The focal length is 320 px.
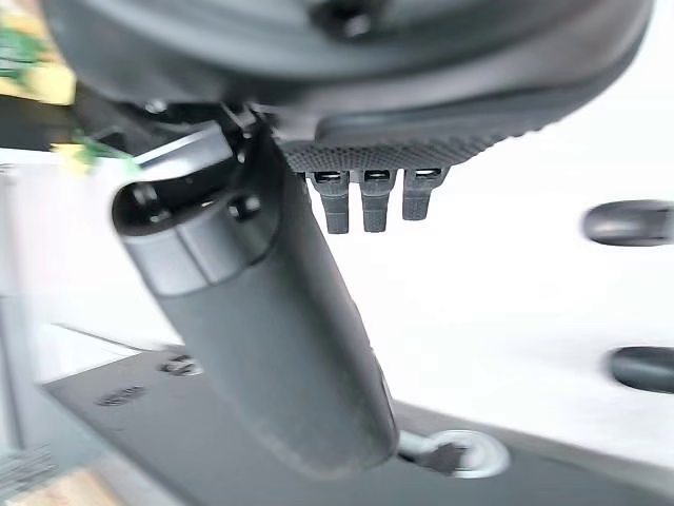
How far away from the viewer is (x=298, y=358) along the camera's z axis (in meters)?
0.07

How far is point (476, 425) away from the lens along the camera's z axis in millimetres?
645

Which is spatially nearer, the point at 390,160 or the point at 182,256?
the point at 182,256

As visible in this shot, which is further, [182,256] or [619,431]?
[619,431]

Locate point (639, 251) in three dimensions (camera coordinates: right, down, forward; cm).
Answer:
(46.3, -1.7, 48.0)

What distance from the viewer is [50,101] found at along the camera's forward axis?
267mm

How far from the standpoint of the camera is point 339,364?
0.08 metres

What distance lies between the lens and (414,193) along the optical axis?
140 millimetres

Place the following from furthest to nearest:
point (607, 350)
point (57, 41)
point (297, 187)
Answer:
1. point (607, 350)
2. point (297, 187)
3. point (57, 41)

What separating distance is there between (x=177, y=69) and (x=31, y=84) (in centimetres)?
34.1

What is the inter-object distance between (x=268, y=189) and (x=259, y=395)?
0.149 ft

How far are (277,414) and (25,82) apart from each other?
0.36 metres

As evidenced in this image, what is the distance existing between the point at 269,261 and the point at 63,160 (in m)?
0.31

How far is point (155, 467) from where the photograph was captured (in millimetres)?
602

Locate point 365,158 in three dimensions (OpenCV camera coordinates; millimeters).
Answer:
(8, -28, 86)

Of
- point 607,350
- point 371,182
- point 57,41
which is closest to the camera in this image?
point 57,41

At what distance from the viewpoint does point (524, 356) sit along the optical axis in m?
0.59

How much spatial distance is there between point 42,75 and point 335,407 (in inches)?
14.61

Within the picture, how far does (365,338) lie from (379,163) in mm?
50

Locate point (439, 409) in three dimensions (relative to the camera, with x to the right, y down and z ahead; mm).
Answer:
(227, 323, 697)

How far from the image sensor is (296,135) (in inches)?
2.58

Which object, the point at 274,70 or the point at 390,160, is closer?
the point at 274,70

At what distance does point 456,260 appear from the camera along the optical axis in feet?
2.09
